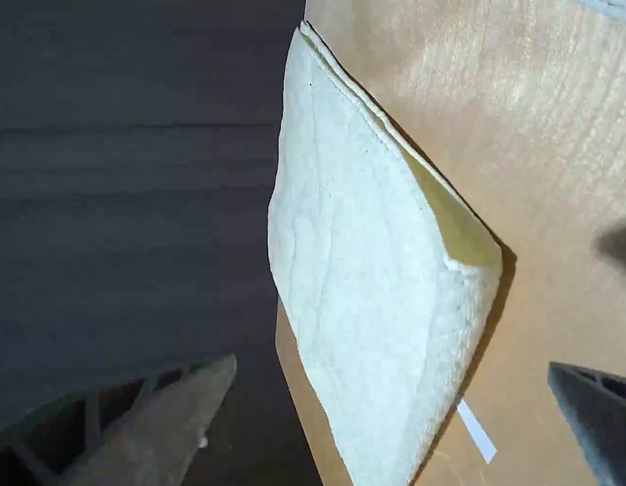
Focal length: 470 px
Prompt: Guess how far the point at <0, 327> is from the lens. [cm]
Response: Seen from the camera, the point at <0, 327> lies at a depth of 121.3cm.

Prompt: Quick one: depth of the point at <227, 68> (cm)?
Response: The point at <227, 68> sits 98.4cm from the camera.

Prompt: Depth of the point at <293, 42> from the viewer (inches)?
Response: The estimated depth of the point at <293, 42> from the camera is 17.5in.

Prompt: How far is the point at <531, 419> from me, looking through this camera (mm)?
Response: Relative to the camera, the point at <531, 419> sits at a depth of 202mm.

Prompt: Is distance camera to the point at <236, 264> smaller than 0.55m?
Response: No.

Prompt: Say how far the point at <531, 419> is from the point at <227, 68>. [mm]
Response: The segment joining the point at <531, 419> and the point at <227, 68> has a length of 943mm.

